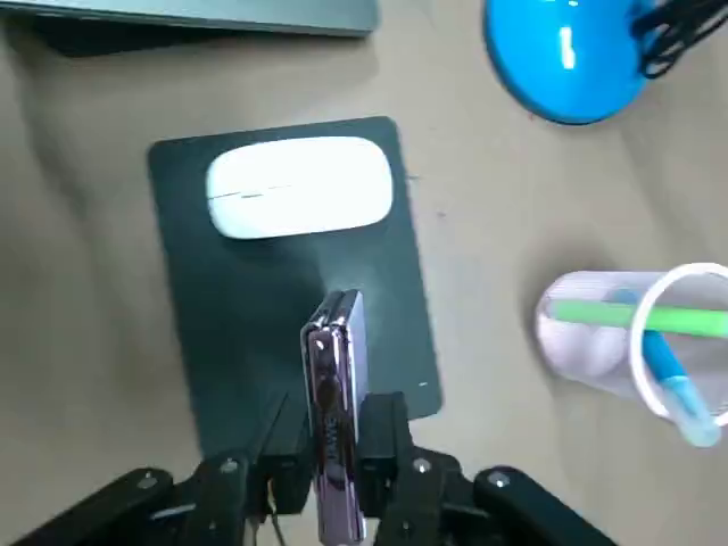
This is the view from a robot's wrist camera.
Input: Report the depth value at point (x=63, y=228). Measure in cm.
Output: 26.1 centimeters.
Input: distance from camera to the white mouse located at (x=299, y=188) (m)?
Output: 0.263 meters.
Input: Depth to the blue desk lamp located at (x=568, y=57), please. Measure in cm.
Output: 31.8 centimeters.
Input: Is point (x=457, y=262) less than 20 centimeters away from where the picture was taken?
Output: No.
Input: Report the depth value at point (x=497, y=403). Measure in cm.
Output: 31.5 centimeters.
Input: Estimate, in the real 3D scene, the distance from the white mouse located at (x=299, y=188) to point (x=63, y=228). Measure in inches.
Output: 5.7 inches.
